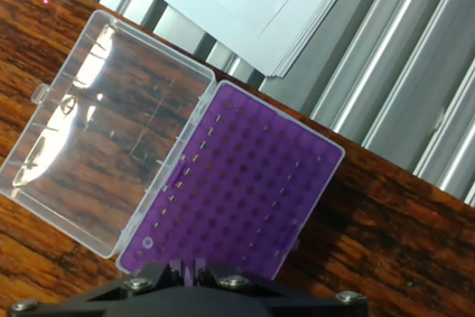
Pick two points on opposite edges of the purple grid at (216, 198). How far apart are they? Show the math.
Physical size ≈ 7.9 cm
Endpoints: (173, 173), (293, 244)
Size in the image = √((293 − 173)² + (244 − 173)²) = 139 px
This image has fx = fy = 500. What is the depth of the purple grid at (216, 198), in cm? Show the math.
Depth = focal length × physical size / size in the image = 500 × 7.9 / 139 = 28.4 cm
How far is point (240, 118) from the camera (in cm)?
28.6
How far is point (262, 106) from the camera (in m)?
0.287
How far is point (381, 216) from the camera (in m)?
0.332
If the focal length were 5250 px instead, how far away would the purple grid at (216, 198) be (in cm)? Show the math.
Depth = focal length × physical size / size in the image = 5250 × 7.9 / 139 = 298.4 cm
